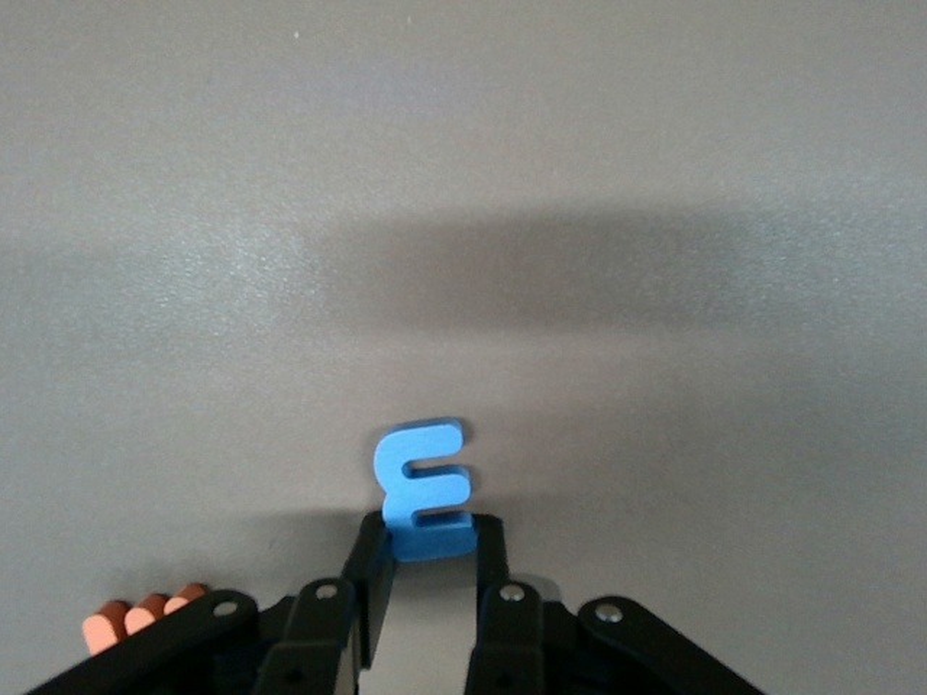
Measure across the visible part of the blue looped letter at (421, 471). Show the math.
Physical size ≈ 3.7 cm
Edges: (414, 423), (434, 558)
Apparent size = sqrt((434 - 414)^2 + (558 - 423)^2) = 136 px
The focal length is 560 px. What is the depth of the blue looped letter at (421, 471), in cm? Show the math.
Distance from the camera = focal length * physical size / apparent size = 560 * 3.7 / 136 = 15.2 cm
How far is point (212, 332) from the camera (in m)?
0.150
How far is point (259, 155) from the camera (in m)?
0.144
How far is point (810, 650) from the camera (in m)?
0.166
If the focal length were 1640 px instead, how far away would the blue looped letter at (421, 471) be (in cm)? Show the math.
Distance from the camera = focal length * physical size / apparent size = 1640 * 3.7 / 136 = 44.6 cm
